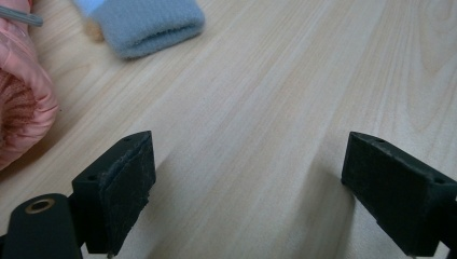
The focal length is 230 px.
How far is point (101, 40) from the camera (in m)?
0.142
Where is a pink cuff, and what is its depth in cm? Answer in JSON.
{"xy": [22, 103], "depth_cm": 9.1}
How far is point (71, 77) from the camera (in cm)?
12.8
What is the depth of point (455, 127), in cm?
11.5
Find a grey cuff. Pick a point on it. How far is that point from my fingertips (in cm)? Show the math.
Where the fingertips would meet: pixel (248, 145), depth ~ 11.4 cm
Grey cuff: pixel (147, 24), depth ~ 12.5 cm
Ahead = object depth - fingertip depth = 12.5 - 11.4 = 1.1 cm
Right of the fingertips ~ -5.3 cm
Down from the fingertips ~ -6.4 cm
Straight-line distance = sqrt(ahead**2 + right**2 + down**2) = sqrt(1.1**2 + (-5.3)**2 + (-6.4)**2) = 8.4 cm
